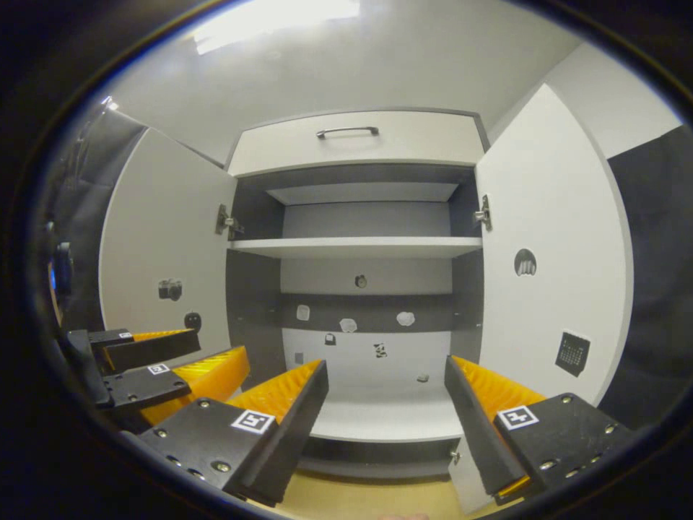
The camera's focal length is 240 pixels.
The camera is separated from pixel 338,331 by 53.9 cm.
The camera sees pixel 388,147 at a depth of 34.6 cm.
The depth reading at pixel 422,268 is 53.1 cm.
